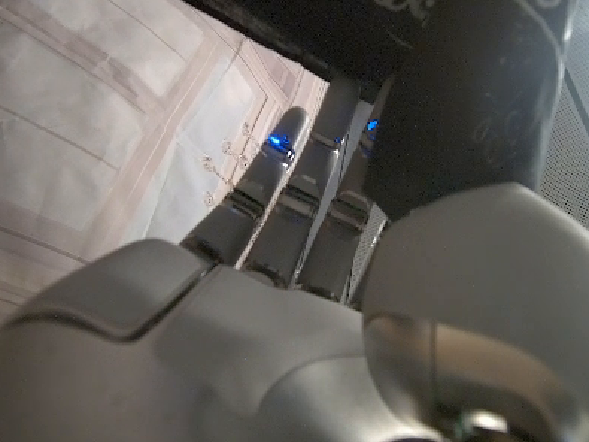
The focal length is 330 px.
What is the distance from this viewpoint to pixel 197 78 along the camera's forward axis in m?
0.520

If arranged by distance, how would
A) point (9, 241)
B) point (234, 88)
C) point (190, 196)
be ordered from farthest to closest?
point (234, 88) → point (190, 196) → point (9, 241)

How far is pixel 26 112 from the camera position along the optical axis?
0.373 m

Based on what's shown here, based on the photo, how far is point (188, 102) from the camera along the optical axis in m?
0.505

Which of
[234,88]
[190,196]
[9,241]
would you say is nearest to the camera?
[9,241]

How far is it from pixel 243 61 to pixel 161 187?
0.286m

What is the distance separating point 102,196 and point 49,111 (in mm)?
97

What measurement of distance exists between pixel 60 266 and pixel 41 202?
2.51 inches

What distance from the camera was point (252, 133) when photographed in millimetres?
611

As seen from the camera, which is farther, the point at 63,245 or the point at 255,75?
the point at 255,75

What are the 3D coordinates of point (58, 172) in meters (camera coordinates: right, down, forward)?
(-0.247, -0.048, 0.376)

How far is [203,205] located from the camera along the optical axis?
0.496 m

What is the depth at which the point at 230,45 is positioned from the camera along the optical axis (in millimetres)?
584

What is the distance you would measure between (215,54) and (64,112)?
0.251m

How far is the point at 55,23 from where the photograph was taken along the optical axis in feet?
1.338

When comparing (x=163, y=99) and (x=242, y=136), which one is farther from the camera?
(x=242, y=136)

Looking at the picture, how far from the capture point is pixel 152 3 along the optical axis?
0.498 metres

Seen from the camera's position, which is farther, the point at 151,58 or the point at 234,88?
the point at 234,88

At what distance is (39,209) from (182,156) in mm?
174

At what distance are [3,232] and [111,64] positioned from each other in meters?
0.213

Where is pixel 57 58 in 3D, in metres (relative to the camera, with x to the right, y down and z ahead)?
(-0.265, -0.169, 0.398)

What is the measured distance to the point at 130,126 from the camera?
43.0 centimetres

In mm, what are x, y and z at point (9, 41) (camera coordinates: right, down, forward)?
(-300, -177, 380)
